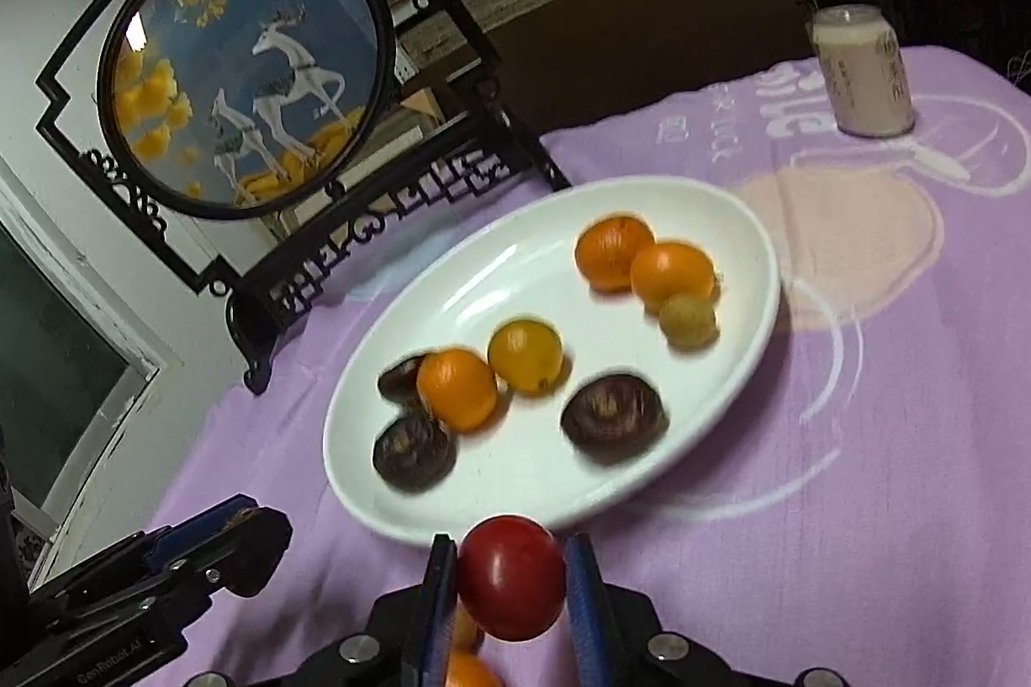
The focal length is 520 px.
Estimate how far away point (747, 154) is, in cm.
31.6
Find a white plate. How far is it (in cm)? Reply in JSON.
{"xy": [515, 266], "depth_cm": 34.3}
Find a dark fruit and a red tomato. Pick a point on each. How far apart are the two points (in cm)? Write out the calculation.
Dark fruit: at (412, 452), depth ~ 24.1 cm
Red tomato: at (510, 562), depth ~ 11.9 cm
Gap across the image ~ 5.1 cm
Depth gap = 24.1 - 11.9 = 12.2 cm
Distance = sqrt(gap across the image**2 + depth gap**2) = sqrt(5.1**2 + 12.2**2) = 13.2 cm
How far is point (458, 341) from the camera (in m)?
0.329
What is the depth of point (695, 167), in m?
0.338
